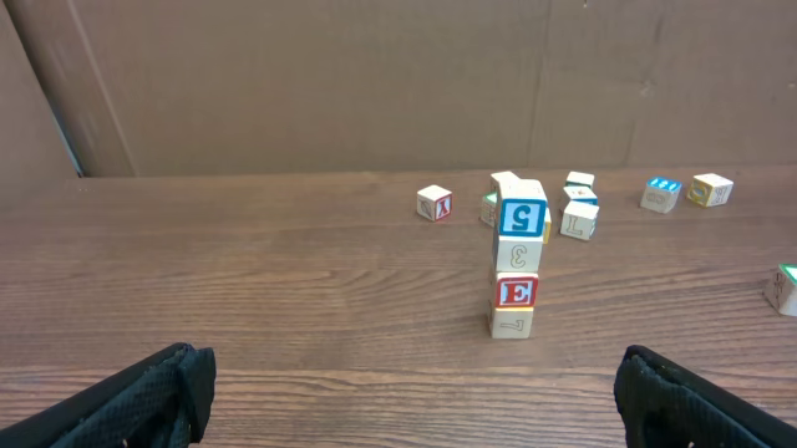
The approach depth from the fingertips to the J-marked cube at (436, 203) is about 362 millimetres.
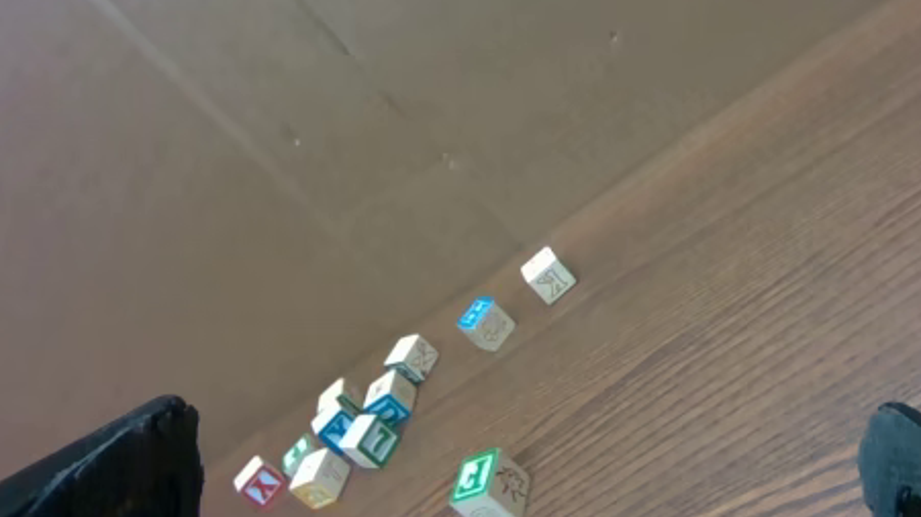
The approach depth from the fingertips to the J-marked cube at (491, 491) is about 190 millimetres.
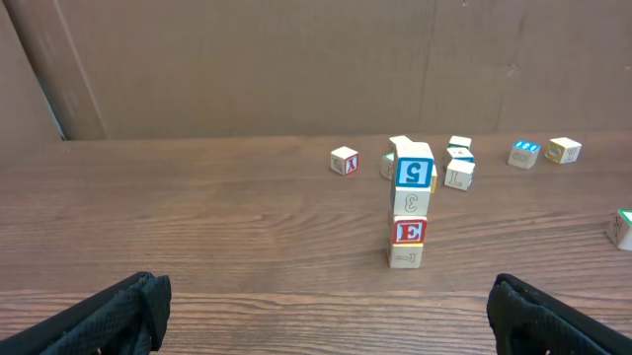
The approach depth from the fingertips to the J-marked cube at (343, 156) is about 367 millimetres.
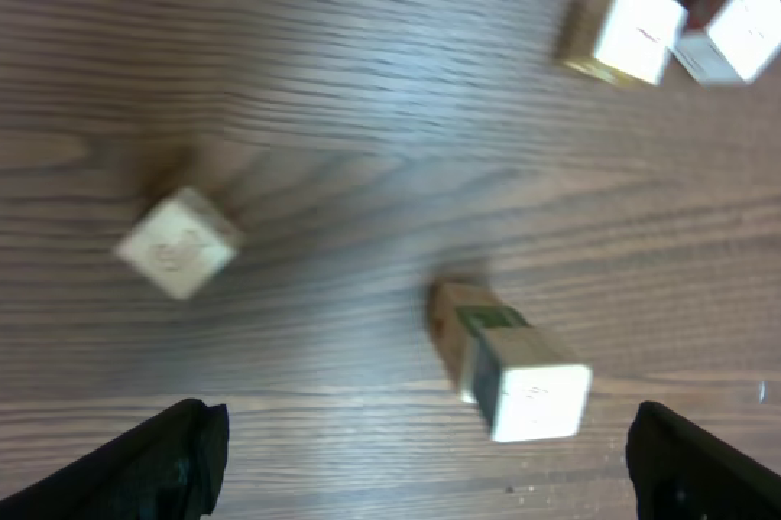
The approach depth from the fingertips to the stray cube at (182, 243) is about 89 millimetres.
